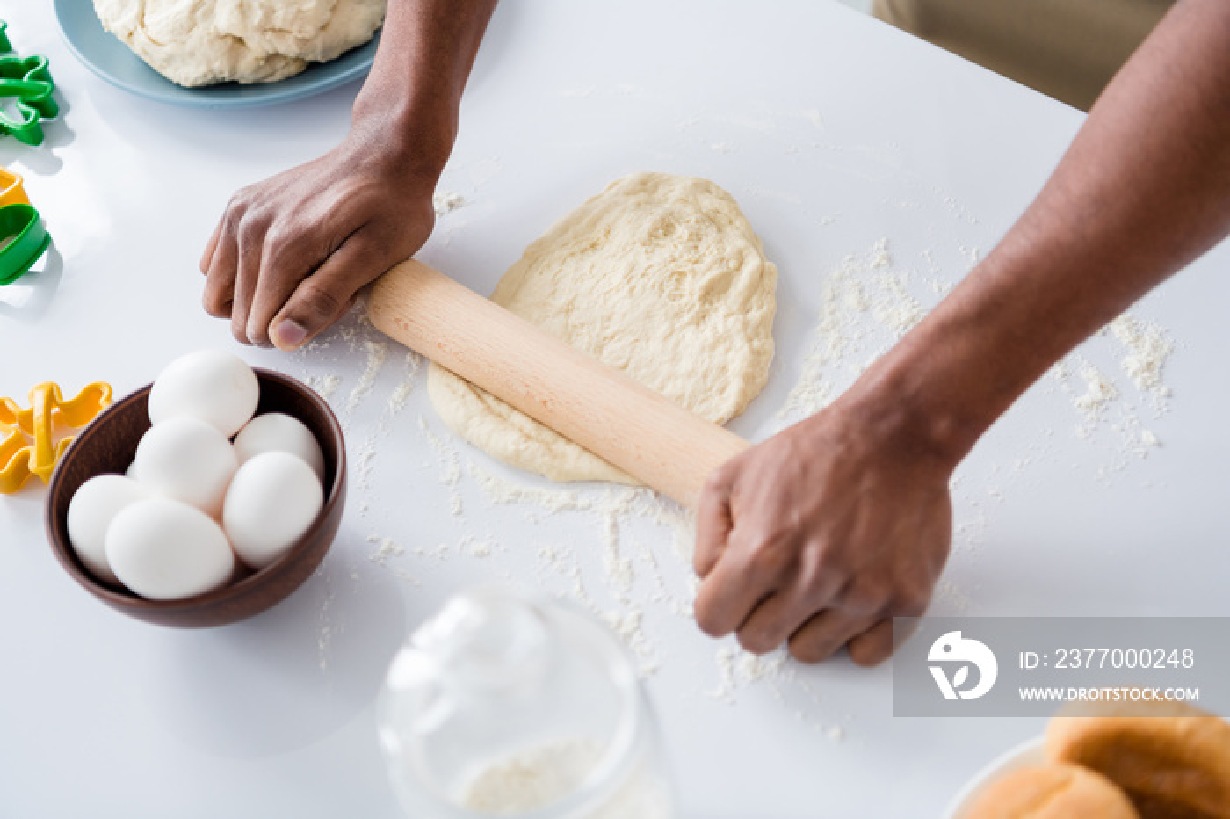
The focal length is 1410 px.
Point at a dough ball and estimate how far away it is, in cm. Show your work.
Pixel: (635, 313)
Edge pixels: (463, 436), (751, 229)
Apparent size = sqrt((751 - 463)^2 + (436 - 229)^2) = 355 px
True size ≈ 20.0 cm
Distance from the camera = focal length * true size / apparent size = 1410 * 20.0 / 355 = 79.4 cm
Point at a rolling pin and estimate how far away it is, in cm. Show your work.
Pixel: (550, 382)
Edge pixels: (375, 283), (712, 470)
Apparent size = sqrt((712 - 375)^2 + (470 - 283)^2) = 385 px
True size ≈ 20.1 cm
Distance from the camera = focal length * true size / apparent size = 1410 * 20.1 / 385 = 73.6 cm
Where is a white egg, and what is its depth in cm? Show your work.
Pixel: (167, 550)
Edge pixels: (108, 535), (234, 566)
Apparent size = sqrt((234 - 108)^2 + (566 - 535)^2) = 130 px
True size ≈ 5.7 cm
Distance from the camera = focal length * true size / apparent size = 1410 * 5.7 / 130 = 61.8 cm
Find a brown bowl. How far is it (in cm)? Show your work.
Pixel: (243, 591)
Edge pixels: (46, 521), (345, 496)
Apparent size = sqrt((345 - 46)^2 + (521 - 496)^2) = 300 px
True size ≈ 13.9 cm
Distance from the camera = focal length * true size / apparent size = 1410 * 13.9 / 300 = 65.3 cm
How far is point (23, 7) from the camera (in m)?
1.046
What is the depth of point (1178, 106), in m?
0.591
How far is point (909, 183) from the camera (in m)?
0.849
